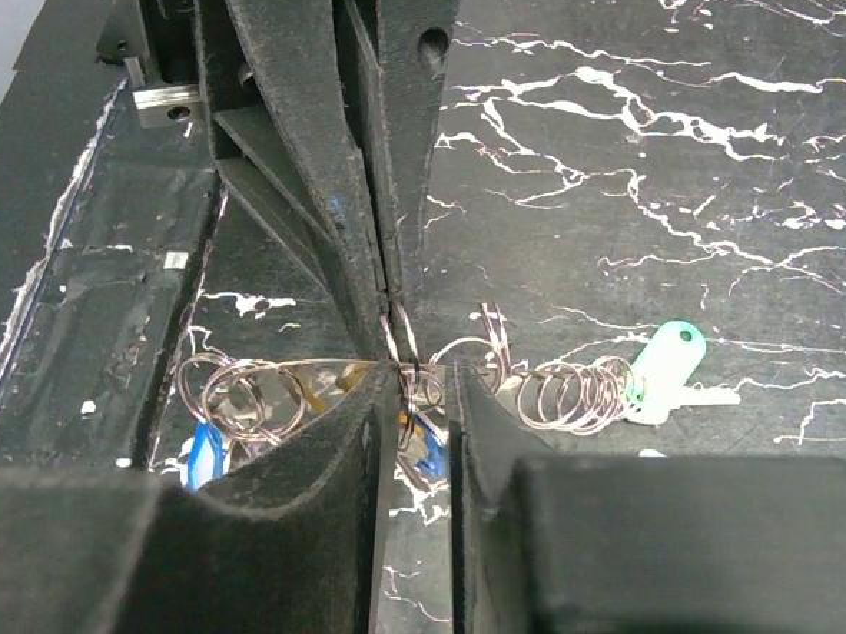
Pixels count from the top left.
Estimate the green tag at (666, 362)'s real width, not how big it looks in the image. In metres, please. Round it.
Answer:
about 0.02 metres
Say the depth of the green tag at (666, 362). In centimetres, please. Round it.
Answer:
about 27 centimetres
